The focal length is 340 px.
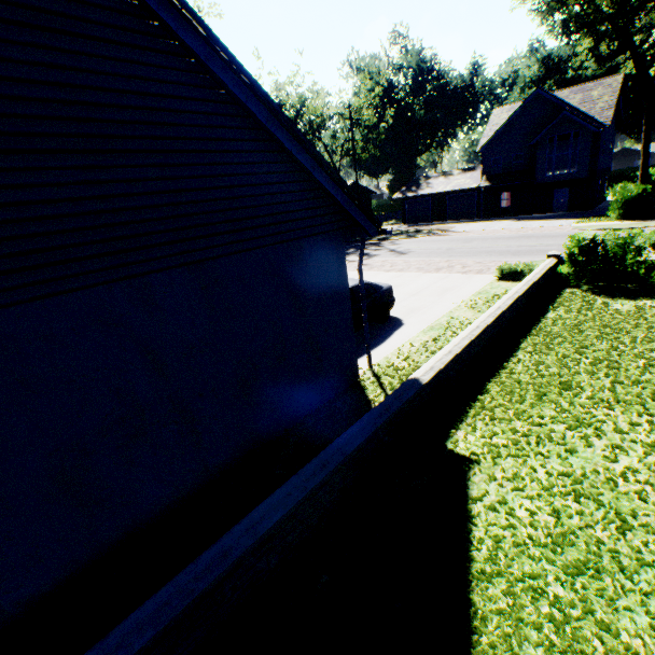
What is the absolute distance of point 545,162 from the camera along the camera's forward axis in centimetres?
3283

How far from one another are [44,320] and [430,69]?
72.6m

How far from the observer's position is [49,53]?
353 cm

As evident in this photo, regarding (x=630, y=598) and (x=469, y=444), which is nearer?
(x=630, y=598)

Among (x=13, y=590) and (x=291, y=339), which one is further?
(x=291, y=339)

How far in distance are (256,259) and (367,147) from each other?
45871 millimetres

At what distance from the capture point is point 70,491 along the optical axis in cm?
416

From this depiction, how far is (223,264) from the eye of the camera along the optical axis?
17.3 feet

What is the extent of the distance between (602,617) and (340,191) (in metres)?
6.59

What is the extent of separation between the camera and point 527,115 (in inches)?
1320

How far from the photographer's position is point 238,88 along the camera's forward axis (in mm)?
4664

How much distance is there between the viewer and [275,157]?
18.8 feet

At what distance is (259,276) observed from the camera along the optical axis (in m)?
5.79

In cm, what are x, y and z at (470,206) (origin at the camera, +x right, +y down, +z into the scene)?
(1632, -1386, 3972)

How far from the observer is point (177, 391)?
4.99 m

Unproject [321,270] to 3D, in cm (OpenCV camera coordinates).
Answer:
(-12, -113, 689)

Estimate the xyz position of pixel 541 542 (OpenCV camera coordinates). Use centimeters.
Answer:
(246, 248, 396)

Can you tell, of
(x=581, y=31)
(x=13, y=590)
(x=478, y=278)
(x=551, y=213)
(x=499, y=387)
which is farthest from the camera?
(x=551, y=213)

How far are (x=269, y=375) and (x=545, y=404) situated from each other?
16.7ft

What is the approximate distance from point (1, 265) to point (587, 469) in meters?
7.64

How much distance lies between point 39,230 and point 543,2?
1304 inches

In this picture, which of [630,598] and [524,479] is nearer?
[630,598]

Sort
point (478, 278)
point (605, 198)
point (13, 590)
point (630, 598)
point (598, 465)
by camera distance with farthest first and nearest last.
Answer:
point (605, 198)
point (478, 278)
point (598, 465)
point (13, 590)
point (630, 598)
